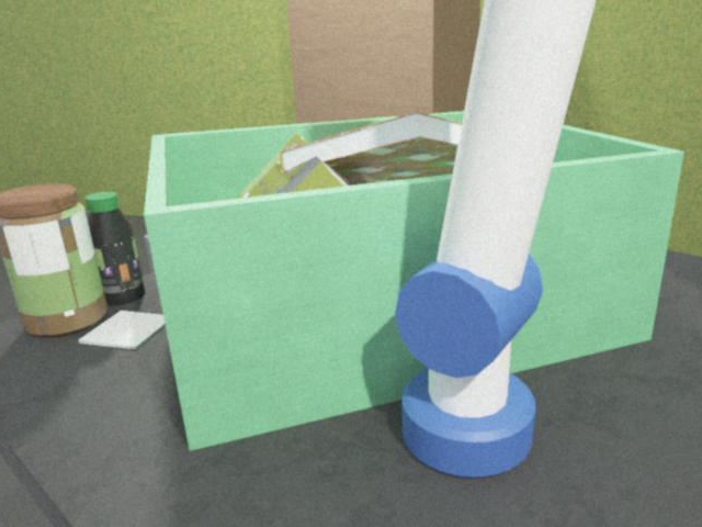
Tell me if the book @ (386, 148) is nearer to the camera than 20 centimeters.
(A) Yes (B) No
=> (B) No
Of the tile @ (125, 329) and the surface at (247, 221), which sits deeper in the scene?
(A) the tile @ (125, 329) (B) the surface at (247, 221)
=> (A) the tile @ (125, 329)
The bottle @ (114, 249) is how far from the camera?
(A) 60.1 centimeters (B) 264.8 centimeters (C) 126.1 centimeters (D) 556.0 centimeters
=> (A) 60.1 centimeters
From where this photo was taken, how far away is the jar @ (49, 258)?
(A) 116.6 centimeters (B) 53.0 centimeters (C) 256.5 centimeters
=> (B) 53.0 centimeters
